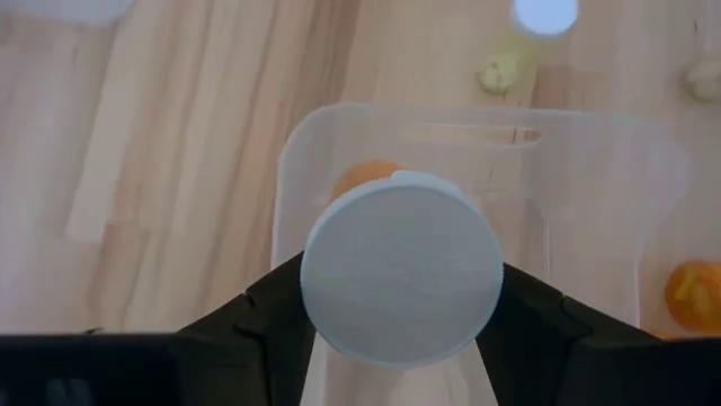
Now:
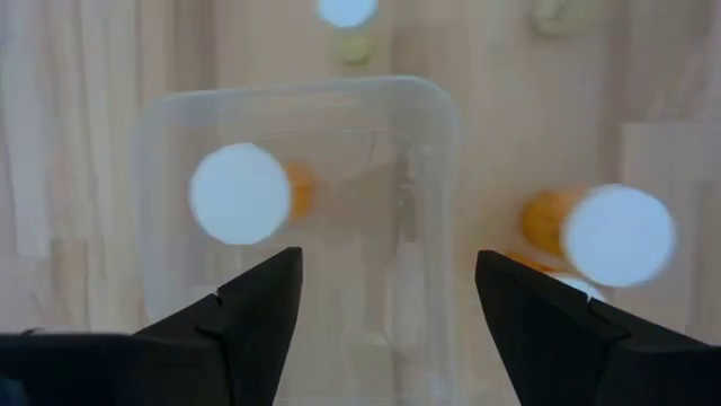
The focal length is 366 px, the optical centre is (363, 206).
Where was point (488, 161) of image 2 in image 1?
[631, 219]
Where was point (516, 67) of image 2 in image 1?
[666, 124]
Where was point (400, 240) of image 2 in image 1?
hidden
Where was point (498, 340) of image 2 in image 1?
on the gripper
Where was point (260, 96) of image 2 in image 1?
[389, 108]
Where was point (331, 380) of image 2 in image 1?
out of view
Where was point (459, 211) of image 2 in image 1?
[595, 270]
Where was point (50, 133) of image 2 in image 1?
[147, 107]
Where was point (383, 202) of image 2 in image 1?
[509, 245]
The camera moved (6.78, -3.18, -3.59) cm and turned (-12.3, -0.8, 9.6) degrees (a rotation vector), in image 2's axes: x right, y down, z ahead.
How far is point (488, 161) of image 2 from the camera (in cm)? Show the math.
Match in image 1: (631, 219)
Lens distortion: small
Corrected for the turn = (631, 219) rotated by (12.3, 0.8, -9.6) degrees = (639, 92)
Disparity in x = 639 − 488 = 151 px
Pixels from centre = 639 − 363 = 276 px
Depth = (focal length × move right − pixels from centre × move ahead) ÷ disparity = (366 × 6.78 − 276 × (-3.59)) ÷ 151 = (2481.48 − (-990.84)) ÷ 151 = 3472.32 ÷ 151 = 23.0 cm
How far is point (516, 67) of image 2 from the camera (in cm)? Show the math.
Match in image 1: (666, 124)
Lens distortion: small
Corrected for the turn = (666, 124) rotated by (12.3, 0.8, -9.6) degrees = (677, -23)
Disparity in x = 677 − 516 = 161 px
Pixels from centre = 677 − 363 = 314 px
Depth = (focal length × move right − pixels from centre × move ahead) ÷ disparity = (366 × 6.78 − 314 × (-3.59)) ÷ 161 = (2481.48 − (-1127.26)) ÷ 161 = 3608.74 ÷ 161 = 22.4 cm
